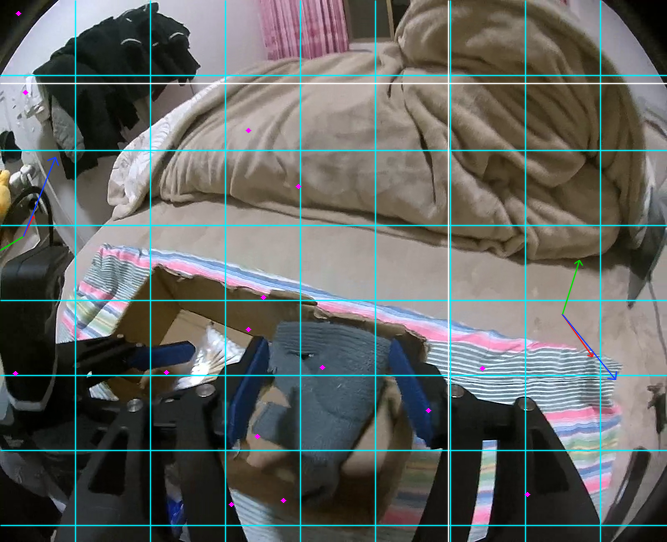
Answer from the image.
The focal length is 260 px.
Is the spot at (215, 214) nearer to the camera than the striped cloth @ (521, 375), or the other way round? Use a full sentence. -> For the striped cloth @ (521, 375) versus the spot at (215, 214), closer to the camera is the striped cloth @ (521, 375).
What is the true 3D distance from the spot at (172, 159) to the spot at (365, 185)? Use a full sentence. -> The Euclidean distance from the spot at (172, 159) to the spot at (365, 185) measures 43.1 centimetres.
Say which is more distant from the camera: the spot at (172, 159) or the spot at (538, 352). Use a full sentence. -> Between the spot at (538, 352) and the spot at (172, 159), the one that lies farther from the camera is the spot at (172, 159).
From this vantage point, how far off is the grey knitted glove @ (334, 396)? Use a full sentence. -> The distance between the lens and the grey knitted glove @ (334, 396) is 14.6 centimetres.
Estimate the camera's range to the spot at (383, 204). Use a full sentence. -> From the lens, the spot at (383, 204) is about 32.2 centimetres away.
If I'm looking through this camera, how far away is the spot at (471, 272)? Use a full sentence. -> Seen from the camera, the spot at (471, 272) lies at a depth of 29.1 centimetres.
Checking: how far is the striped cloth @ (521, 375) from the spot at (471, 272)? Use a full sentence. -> The spot at (471, 272) lies at a distance from the striped cloth @ (521, 375) of about 15.1 centimetres.
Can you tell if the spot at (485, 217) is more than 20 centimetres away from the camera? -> Yes
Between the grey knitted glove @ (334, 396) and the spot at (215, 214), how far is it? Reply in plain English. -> Straight-line distance, the spot at (215, 214) to the grey knitted glove @ (334, 396): 39.6 centimetres.
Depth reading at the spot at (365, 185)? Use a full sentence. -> Along the camera's viewing axis, the spot at (365, 185) is 31.5 centimetres out.
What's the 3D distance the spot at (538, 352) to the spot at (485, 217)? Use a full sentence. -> The vector from the spot at (538, 352) to the spot at (485, 217) has a length of 17.4 centimetres.
